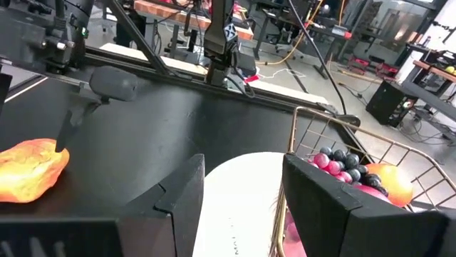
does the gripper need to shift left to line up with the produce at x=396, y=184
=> No.
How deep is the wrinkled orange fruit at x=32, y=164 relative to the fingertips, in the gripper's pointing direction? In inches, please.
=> About 5.0 in.
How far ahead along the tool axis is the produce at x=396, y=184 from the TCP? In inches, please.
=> About 6.8 in.
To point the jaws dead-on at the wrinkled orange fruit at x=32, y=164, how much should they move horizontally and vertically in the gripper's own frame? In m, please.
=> Left: 0.226 m / down: 0.072 m.
